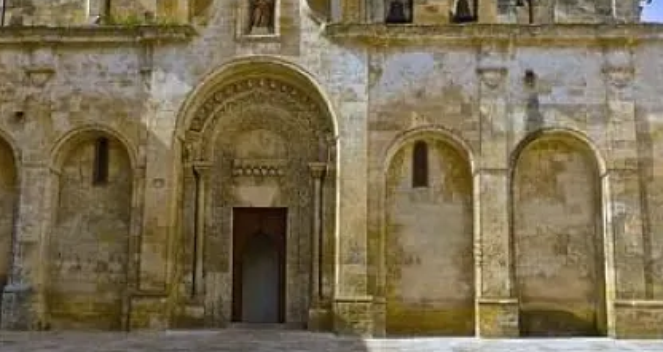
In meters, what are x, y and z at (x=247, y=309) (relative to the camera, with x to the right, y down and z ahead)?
(-1.89, 3.00, 19.16)

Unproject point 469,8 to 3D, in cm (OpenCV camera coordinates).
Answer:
(367, -448, 2274)

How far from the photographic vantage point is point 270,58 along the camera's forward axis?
60.4 ft

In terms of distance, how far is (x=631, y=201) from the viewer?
1780cm

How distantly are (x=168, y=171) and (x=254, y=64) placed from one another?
301cm

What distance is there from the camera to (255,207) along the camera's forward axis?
19.0 m

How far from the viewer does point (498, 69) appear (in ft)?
60.1

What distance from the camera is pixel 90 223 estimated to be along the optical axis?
60.9 feet

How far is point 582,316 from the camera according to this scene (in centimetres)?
1814

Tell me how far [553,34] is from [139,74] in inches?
355

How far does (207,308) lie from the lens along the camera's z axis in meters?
18.4

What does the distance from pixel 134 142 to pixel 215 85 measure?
86.3 inches

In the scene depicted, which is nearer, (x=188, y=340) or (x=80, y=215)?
(x=188, y=340)

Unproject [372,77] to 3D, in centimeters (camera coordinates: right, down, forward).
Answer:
(87, -214, 1834)

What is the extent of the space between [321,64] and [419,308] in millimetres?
5573

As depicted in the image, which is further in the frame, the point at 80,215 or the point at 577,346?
the point at 80,215

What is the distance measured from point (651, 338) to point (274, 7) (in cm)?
1029

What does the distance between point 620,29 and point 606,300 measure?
18.5 ft

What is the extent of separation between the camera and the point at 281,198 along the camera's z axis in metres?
19.0

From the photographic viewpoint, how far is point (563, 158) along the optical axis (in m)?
18.7
